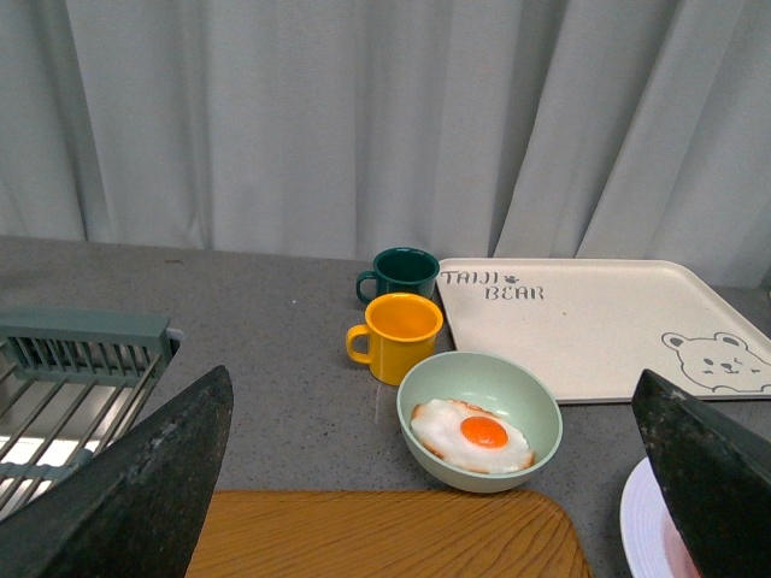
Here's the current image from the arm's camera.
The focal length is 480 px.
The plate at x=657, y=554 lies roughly 33.2 centimetres from the fingertips.
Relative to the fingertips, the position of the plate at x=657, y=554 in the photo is lower.
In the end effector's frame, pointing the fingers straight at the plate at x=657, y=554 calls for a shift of 17.9 centimetres to the right and 25.4 centimetres down.
